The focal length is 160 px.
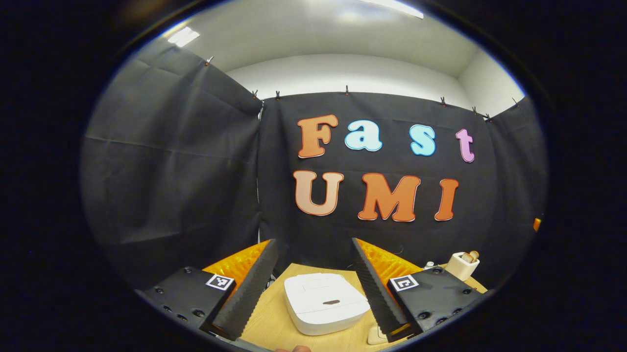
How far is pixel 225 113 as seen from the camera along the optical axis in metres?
0.691

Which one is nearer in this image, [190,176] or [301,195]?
[190,176]

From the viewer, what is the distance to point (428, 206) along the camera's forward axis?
678mm

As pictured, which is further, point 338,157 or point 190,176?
point 338,157

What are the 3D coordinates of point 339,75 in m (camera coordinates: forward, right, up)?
(0.887, 0.190, 0.847)

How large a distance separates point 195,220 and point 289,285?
21.03 inches

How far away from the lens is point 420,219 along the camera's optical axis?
0.690 meters

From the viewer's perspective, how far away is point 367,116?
2.577 ft

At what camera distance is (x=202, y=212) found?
613 millimetres

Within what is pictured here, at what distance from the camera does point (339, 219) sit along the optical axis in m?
0.826

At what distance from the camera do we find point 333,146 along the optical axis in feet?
2.745

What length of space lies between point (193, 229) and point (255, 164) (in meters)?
0.592

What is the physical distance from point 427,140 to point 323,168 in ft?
2.086

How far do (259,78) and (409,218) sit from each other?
1.544 metres

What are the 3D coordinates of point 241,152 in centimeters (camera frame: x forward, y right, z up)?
(85.3, -42.6, 17.7)

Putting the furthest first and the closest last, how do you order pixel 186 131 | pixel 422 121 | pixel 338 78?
1. pixel 338 78
2. pixel 422 121
3. pixel 186 131

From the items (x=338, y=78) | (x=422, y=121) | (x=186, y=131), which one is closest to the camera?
(x=186, y=131)

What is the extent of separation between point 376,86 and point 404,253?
1.245 meters

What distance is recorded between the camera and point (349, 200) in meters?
0.815

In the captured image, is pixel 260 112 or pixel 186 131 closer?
pixel 186 131

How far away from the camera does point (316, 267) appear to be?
82.3 cm

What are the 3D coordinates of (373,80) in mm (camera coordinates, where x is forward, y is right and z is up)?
(849, 438, 802)

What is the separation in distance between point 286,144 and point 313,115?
25.5 cm
